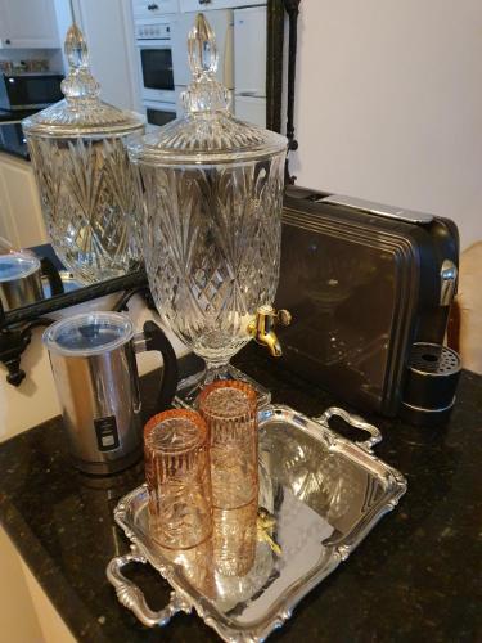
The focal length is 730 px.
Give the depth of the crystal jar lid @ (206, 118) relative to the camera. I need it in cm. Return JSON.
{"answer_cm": 84.9}
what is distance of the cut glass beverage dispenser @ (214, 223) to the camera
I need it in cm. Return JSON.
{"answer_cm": 83.7}
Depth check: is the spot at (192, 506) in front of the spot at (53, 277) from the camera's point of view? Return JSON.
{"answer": true}
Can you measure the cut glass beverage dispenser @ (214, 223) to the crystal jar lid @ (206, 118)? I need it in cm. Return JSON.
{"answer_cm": 12.4}
